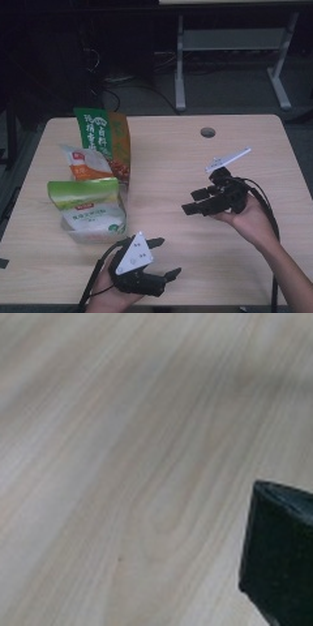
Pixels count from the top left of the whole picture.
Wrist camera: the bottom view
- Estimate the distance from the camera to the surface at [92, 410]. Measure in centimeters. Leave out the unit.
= 25.3
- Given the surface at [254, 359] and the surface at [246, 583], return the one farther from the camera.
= surface at [254, 359]
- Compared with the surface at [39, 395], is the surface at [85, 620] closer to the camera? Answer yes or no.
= yes
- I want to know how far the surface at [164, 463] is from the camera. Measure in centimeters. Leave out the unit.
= 23.5
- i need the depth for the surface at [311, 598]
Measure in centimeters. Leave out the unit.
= 9.1
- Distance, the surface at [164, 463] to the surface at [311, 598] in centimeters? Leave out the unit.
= 14.8
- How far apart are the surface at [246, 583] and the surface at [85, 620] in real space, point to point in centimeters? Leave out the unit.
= 8.1
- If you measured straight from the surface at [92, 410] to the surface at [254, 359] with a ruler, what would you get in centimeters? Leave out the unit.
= 9.7
